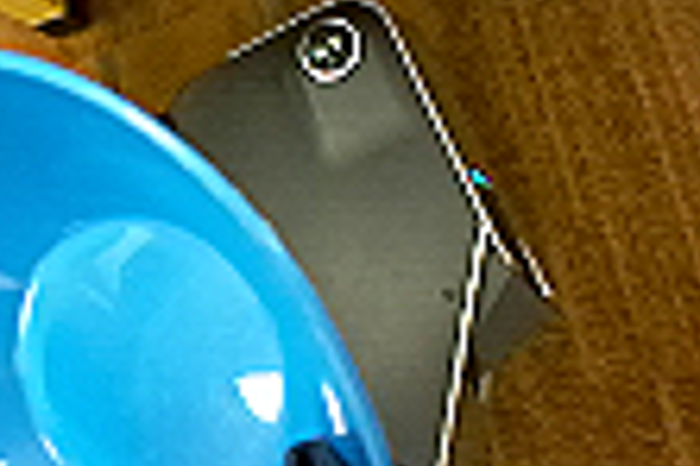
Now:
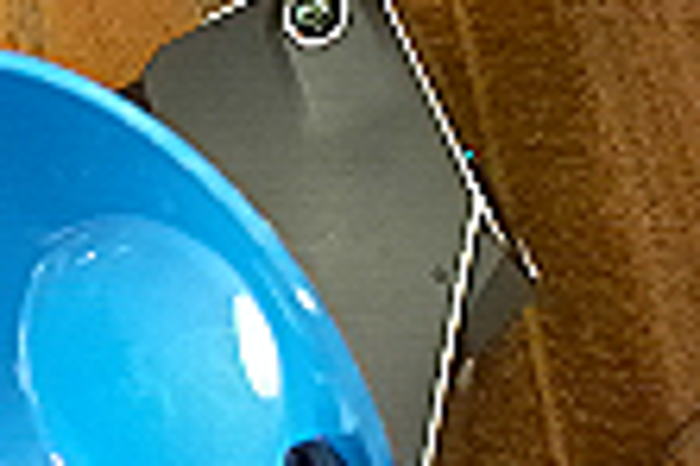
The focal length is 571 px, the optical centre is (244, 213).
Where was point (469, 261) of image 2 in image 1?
[476, 283]
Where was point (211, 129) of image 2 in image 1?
[232, 158]
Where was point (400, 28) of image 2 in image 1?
[406, 55]
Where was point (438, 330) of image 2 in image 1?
[449, 346]
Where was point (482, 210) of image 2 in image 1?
[488, 232]
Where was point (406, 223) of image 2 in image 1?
[416, 246]
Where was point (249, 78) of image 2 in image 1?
[267, 110]
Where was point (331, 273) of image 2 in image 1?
[346, 294]
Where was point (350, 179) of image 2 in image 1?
[362, 205]
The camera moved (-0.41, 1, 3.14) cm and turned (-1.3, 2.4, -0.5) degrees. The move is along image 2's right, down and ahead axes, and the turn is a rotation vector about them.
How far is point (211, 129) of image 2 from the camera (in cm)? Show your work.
In image 1: (232, 158)
Lens distortion: small
Without the rotation = (232, 158) rotated by (1.3, -2.4, 0.5) degrees = (209, 145)
Parallax in y = 145 − 129 = 16 px
Pixels from centre = 145 − 213 = -68 px
Depth = (focal length × move down − pixels from centre × move ahead) / parallax = (571 × 1 − (-68) × 3.14) / 16 = (571 − (-213.52)) / 16 = 784.52 / 16 = 49.0 cm
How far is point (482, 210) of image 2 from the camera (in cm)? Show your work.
In image 1: (488, 232)
Lens distortion: small
Without the rotation = (488, 232) rotated by (1.3, -2.4, 0.5) degrees = (460, 221)
Parallax in x = 460 − 482 = -22 px
Pixels from centre = 460 − 244 = 216 px
Depth = (focal length × move right − pixels from centre × move ahead) / parallax = (571 × (-0.41) − 216 × 3.14) / (-22) = (-234.11 − 678.24) / (-22) = -912.35 / (-22) = 41.5 cm
